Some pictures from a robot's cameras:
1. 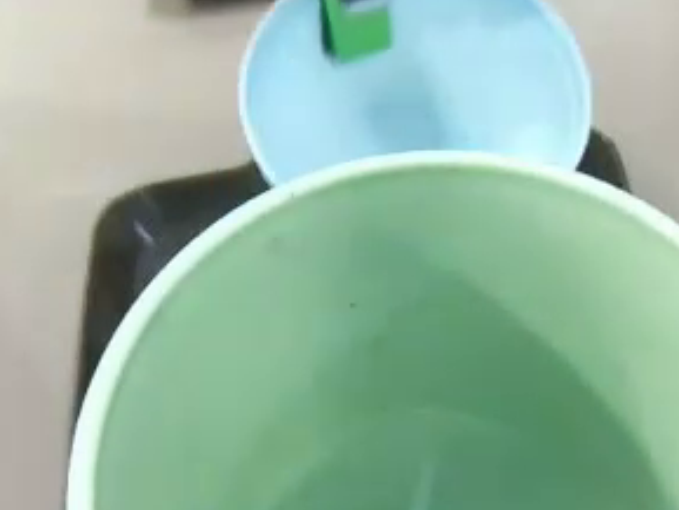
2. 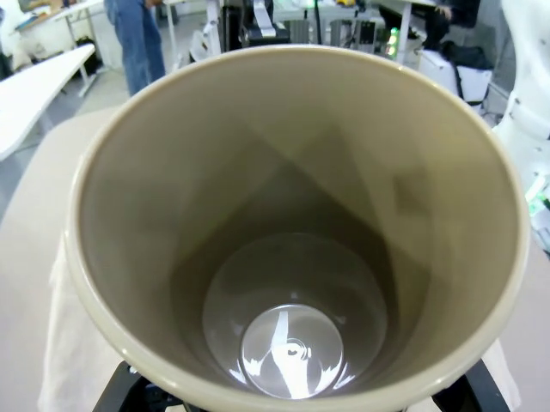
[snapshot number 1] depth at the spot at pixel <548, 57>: 0.28 meters
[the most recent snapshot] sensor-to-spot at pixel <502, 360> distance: 0.17 meters
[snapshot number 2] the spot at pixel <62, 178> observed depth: 0.33 meters
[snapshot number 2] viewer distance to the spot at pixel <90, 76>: 2.70 meters
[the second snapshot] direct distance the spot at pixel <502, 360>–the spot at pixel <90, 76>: 3.65 meters
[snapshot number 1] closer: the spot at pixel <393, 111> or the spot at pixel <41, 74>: the spot at pixel <393, 111>
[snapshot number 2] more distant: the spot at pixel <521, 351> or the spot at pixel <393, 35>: the spot at pixel <393, 35>
